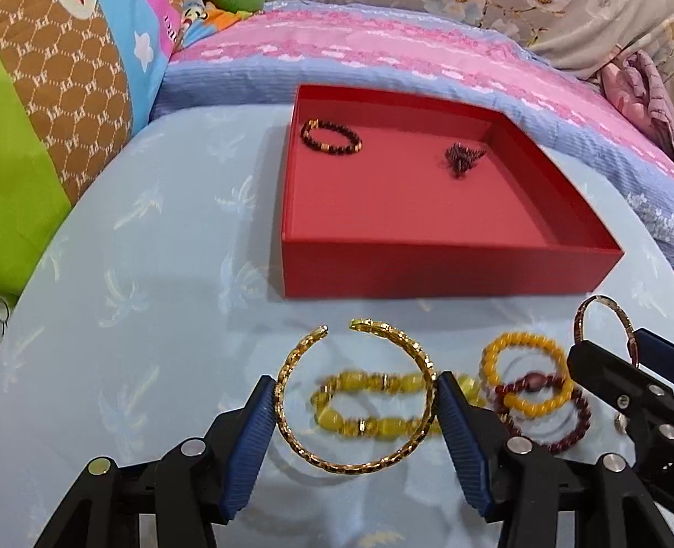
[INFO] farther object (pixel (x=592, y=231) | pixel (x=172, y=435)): pixel (x=592, y=231)
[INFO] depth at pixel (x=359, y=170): 29.7 centimetres
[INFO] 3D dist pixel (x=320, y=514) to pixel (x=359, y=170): 26.5 centimetres
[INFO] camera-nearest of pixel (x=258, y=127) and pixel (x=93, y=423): pixel (x=93, y=423)
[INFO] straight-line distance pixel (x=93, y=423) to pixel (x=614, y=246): 36.2 centimetres
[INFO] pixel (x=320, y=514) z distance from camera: 12.6 centimetres
